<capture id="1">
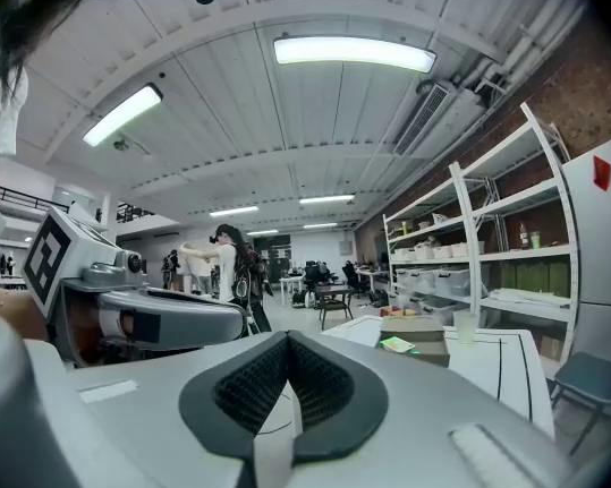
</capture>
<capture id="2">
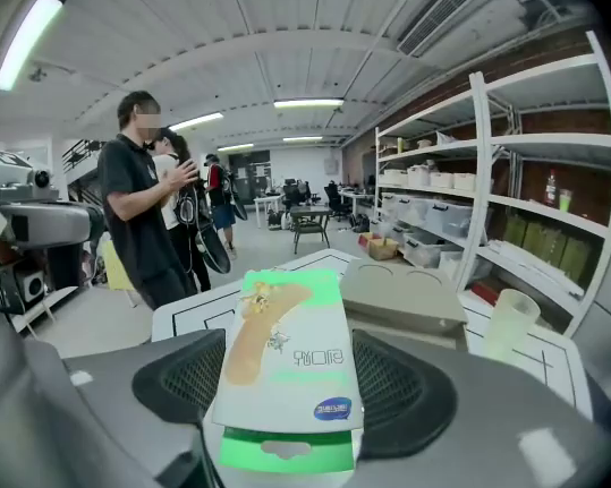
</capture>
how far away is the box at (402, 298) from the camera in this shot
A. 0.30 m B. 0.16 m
A
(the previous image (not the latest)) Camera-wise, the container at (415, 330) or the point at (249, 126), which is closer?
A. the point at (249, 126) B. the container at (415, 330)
B
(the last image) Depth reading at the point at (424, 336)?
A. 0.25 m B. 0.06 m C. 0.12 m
A
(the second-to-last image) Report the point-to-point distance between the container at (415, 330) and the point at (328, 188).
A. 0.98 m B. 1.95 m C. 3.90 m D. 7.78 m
C
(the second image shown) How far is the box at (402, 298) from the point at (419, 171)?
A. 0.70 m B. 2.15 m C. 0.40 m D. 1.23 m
B
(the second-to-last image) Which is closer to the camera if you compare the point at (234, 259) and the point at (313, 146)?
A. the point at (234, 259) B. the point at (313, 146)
A
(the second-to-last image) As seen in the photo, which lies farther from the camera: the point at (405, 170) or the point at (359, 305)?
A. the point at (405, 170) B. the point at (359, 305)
B
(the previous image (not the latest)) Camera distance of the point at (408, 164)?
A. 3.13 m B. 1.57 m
A
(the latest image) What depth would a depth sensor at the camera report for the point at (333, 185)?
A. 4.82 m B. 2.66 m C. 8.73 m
A
